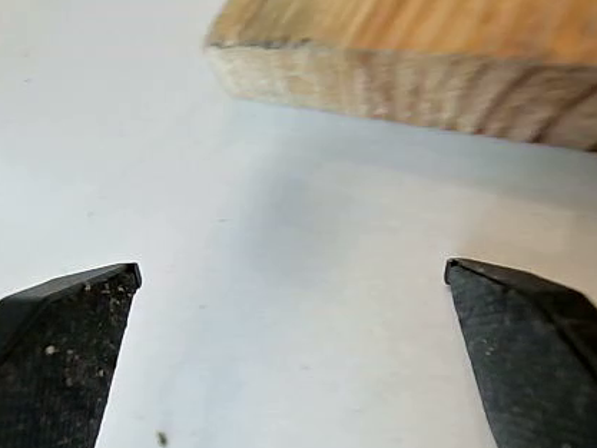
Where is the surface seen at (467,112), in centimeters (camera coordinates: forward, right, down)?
(11.7, 4.4, -2.9)

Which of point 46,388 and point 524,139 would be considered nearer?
point 46,388

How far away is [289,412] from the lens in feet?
0.328

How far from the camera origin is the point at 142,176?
0.160m

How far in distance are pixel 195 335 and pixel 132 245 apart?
0.147ft

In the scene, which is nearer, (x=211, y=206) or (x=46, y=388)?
(x=46, y=388)

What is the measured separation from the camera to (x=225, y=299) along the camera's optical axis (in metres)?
0.122

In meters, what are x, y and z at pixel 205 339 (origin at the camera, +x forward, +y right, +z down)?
(0.118, -0.026, 0.032)

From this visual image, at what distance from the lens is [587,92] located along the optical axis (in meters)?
0.098

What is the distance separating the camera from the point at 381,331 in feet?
0.335

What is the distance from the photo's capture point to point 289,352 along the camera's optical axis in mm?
107

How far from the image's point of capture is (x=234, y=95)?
0.161m

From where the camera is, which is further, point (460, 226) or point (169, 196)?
point (169, 196)

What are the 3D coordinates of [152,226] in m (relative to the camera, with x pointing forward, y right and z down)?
(0.146, -0.050, 0.001)

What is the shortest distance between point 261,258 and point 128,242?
0.053 metres

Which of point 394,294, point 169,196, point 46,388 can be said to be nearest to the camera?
point 46,388

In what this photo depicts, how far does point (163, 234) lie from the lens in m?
0.142

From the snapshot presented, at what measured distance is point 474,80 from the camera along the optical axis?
0.110m

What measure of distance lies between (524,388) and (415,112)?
0.262 ft

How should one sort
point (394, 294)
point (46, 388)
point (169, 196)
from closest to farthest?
point (46, 388)
point (394, 294)
point (169, 196)

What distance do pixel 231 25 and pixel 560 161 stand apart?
11.3 cm

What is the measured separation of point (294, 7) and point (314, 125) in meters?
0.039
